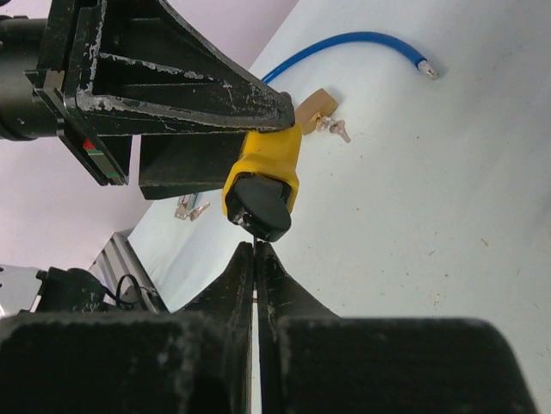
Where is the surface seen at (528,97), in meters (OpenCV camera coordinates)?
(0.206, -0.090, 0.311)

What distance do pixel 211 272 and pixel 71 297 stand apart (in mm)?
164

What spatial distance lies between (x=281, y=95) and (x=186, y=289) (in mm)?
385

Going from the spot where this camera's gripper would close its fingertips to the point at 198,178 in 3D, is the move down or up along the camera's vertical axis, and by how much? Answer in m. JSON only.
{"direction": "up", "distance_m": 0.033}

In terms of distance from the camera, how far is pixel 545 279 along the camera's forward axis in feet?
0.783

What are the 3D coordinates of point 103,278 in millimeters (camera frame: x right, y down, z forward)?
(-316, 130, 661)

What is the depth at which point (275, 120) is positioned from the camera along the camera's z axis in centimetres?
14.9

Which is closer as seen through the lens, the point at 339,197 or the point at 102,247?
the point at 339,197

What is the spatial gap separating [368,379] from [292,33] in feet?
2.370

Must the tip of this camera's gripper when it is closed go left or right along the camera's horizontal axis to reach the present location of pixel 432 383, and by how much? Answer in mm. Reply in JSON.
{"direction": "right", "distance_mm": 21}

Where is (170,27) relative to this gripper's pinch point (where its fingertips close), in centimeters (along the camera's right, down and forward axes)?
(-3.8, -9.6, 1.0)

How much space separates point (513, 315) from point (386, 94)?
0.269 meters

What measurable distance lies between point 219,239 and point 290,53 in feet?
1.159

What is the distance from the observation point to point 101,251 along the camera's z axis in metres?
0.732

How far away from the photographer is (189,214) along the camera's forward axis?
56.8cm

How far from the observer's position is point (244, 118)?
0.480 ft

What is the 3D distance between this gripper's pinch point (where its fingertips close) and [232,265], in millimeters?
36

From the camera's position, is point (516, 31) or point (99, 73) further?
point (516, 31)

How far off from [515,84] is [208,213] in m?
0.393

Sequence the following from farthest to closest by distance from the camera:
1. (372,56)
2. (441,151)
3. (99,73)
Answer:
(372,56)
(441,151)
(99,73)

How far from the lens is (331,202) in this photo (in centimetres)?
39.4

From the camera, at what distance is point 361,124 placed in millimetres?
427

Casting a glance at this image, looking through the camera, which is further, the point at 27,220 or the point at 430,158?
the point at 27,220

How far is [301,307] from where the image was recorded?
84 millimetres

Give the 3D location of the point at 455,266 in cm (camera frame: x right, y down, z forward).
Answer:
(13.2, 4.4, 27.8)

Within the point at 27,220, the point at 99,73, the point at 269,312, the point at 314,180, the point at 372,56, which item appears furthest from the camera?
the point at 27,220

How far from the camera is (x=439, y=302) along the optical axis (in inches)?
10.75
